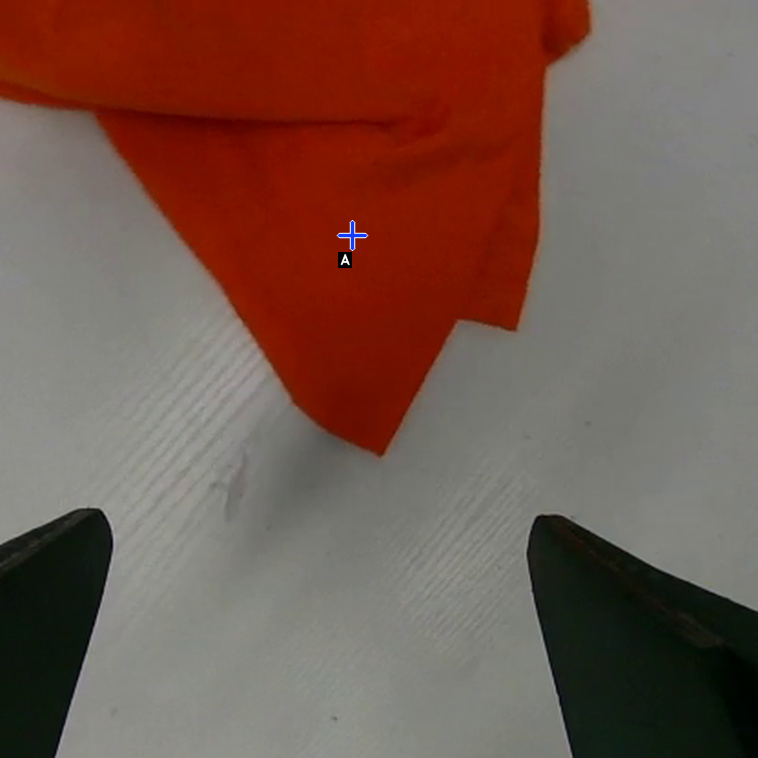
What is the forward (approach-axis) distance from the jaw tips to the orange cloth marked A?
0.153 m
